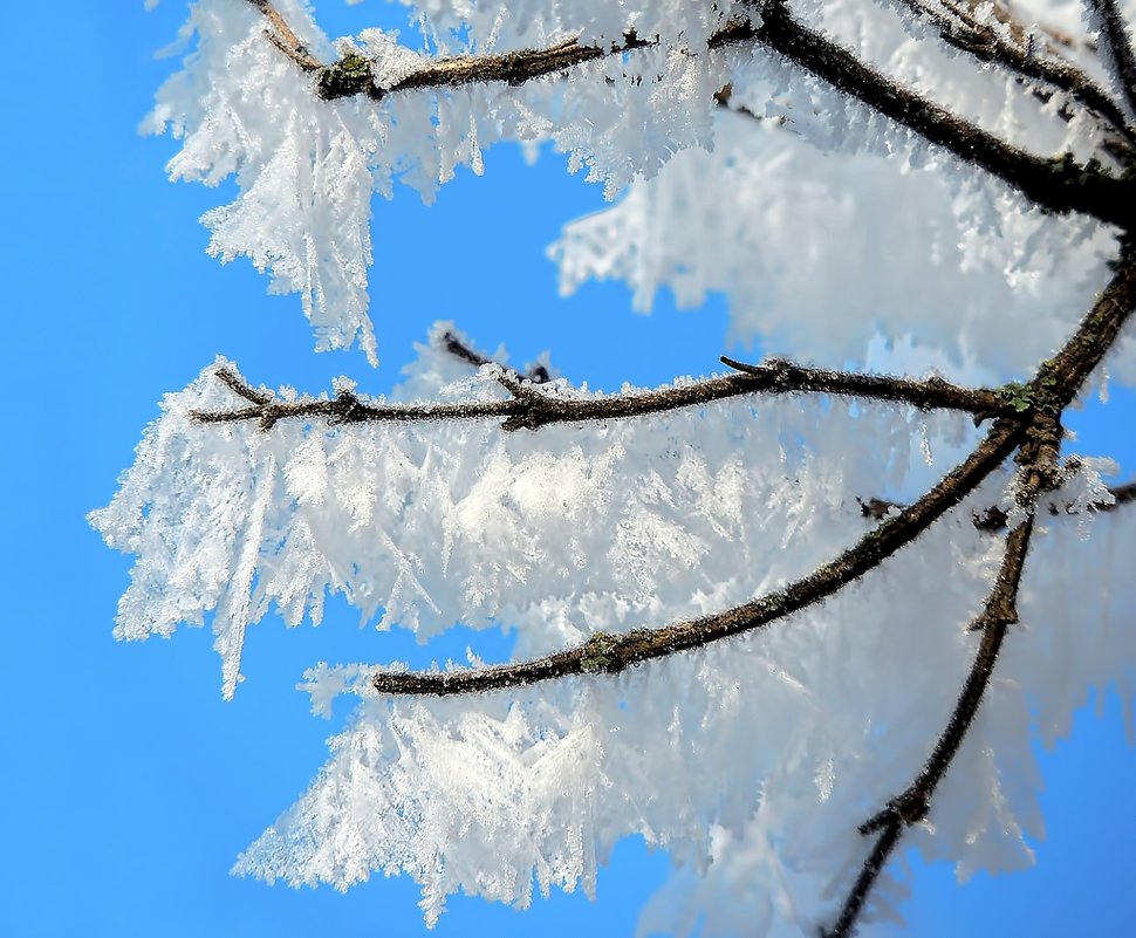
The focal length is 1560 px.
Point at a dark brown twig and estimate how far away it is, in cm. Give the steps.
Position in the image: (623, 402)
Opposite edges: (190, 413), (1004, 396)
Apparent size = sqrt((1004 - 190)**2 + (413 - 396)**2) = 814 px
Actual size ~ 19.1 cm
Distance from the camera = focal length * actual size / apparent size = 1560 * 19.1 / 814 = 36.6 cm
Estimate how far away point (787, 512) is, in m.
0.397
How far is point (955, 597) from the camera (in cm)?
39.8
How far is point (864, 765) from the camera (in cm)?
40.7
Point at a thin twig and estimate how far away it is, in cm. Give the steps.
Position in the image: (739, 615)
Opposite edges: (378, 690), (1020, 442)
Apparent size = sqrt((1020 - 378)**2 + (690 - 442)**2) = 688 px
Actual size ~ 15.9 cm
Distance from the camera = focal length * actual size / apparent size = 1560 * 15.9 / 688 = 36.1 cm
